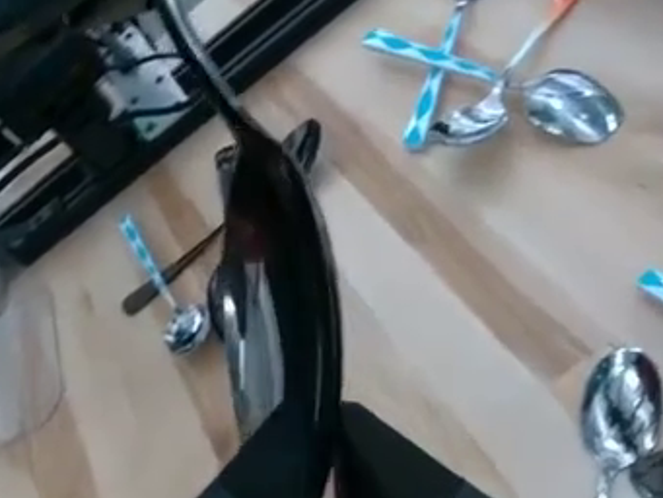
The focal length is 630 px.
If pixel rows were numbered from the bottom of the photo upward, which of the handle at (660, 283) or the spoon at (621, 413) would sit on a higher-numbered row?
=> the handle
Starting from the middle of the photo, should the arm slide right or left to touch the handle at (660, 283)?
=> right
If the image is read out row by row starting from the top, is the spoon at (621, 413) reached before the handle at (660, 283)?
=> no
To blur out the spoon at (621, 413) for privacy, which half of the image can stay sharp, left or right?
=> left
